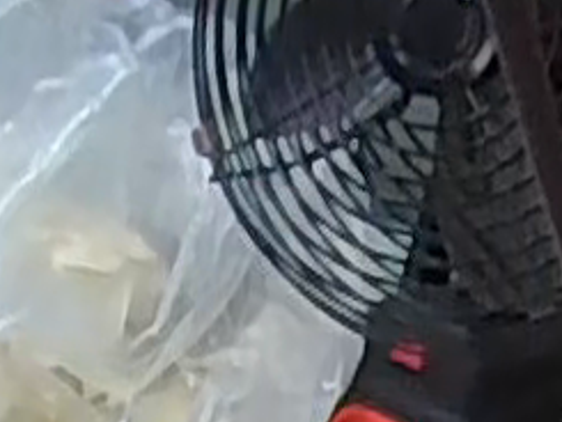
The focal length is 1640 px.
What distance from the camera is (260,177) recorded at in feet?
1.979

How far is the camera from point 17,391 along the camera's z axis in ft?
1.959

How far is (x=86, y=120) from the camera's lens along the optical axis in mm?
575

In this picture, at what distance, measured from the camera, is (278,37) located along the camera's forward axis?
23.60 inches

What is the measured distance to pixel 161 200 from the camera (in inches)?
27.16

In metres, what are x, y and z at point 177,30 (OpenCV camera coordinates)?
(-0.041, -0.071, 0.652)

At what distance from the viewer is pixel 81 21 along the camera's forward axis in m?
0.616

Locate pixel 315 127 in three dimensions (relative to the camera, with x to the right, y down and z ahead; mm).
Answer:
(12, -29, 573)

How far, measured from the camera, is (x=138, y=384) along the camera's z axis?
625 millimetres

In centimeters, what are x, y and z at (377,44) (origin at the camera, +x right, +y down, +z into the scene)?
(3.0, -5.3, 53.4)

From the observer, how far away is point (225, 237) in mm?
592

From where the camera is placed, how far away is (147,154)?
0.657 m

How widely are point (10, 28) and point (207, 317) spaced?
0.130m
